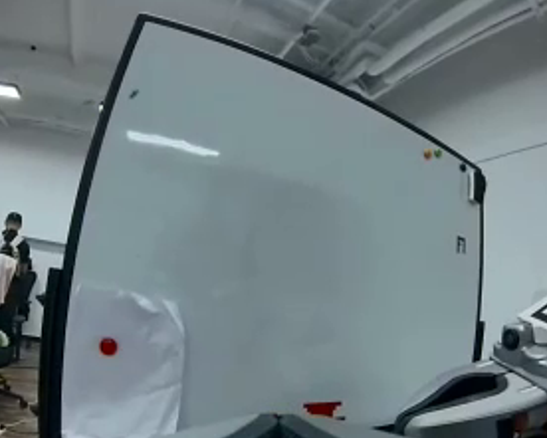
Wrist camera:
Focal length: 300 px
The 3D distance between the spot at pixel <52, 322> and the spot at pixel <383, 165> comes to 85.8 centimeters.
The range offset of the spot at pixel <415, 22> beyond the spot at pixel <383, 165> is 124.2 centimeters.
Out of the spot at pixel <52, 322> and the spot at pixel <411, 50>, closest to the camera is the spot at pixel <52, 322>.
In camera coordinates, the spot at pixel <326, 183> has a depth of 72.4 centimeters.
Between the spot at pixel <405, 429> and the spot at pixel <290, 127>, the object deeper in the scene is the spot at pixel <290, 127>.
